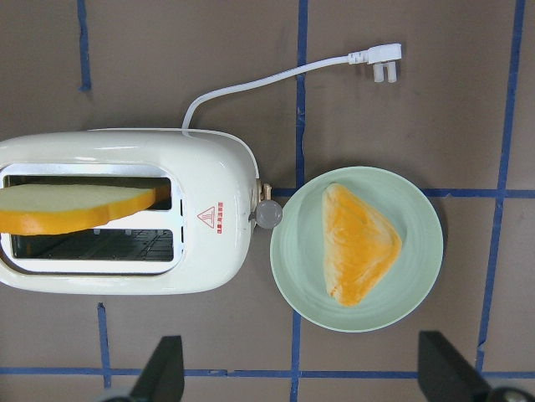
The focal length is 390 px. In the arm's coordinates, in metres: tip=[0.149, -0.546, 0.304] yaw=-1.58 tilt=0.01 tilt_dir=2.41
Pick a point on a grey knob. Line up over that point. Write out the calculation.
Grey knob: pixel (268, 213)
Spot straight below the gripper: (282, 220)
Offset right in the picture ~ -0.013 m
Offset up in the picture ~ 0.028 m
Picture right, in the arm's axes = (cos(yaw), sin(yaw)) = (cos(-1.58), sin(-1.58)) = (-0.009, -1.000)
Picture up, in the arm's axes = (-sin(yaw), cos(yaw)) = (1.000, -0.009)
Move = offset right * picture right + offset up * picture up = -0.013 * (-0.009, -1.000) + 0.028 * (1.000, -0.009) = (0.028, 0.013) m
New position = tip + move = (0.149, -0.546) + (0.028, 0.013) = (0.177, -0.533) m
Distance to move = sqrt(0.028**2 + 0.013**2) = 0.031 m
Lined up already (within 0.02 m)? 0.031 >= 0.02, so no
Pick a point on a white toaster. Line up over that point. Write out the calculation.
White toaster: pixel (185, 244)
Spot straight below the gripper: (282, 220)
Offset right in the picture ~ -0.079 m
Offset up in the picture ~ 0.007 m, ignoring height (the point only appears below the landing spot because of the viewpoint)
Picture right, in the arm's axes = (cos(yaw), sin(yaw)) = (cos(-1.58), sin(-1.58)) = (-0.009, -1.000)
Picture up, in the arm's axes = (-sin(yaw), cos(yaw)) = (1.000, -0.009)
Move = offset right * picture right + offset up * picture up = -0.079 * (-0.009, -1.000) + 0.007 * (1.000, -0.009) = (0.008, 0.079) m
New position = tip + move = (0.149, -0.546) + (0.008, 0.079) = (0.157, -0.467) m
Distance to move = sqrt(0.008**2 + 0.079**2) = 0.079 m
Lined up already (within 0.02 m)? 0.079 >= 0.02, so no
